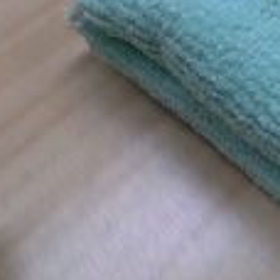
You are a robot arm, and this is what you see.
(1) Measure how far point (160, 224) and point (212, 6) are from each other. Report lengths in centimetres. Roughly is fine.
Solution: It comes to 4cm.
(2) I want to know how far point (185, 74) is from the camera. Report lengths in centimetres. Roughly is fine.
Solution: Somewhere near 9cm.
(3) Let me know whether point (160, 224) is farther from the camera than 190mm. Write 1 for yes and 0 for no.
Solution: 0
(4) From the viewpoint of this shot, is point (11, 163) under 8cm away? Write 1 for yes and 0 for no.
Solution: 0
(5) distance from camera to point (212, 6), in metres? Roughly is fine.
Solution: Roughly 0.09m.
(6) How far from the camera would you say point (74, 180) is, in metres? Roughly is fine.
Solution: 0.11m.
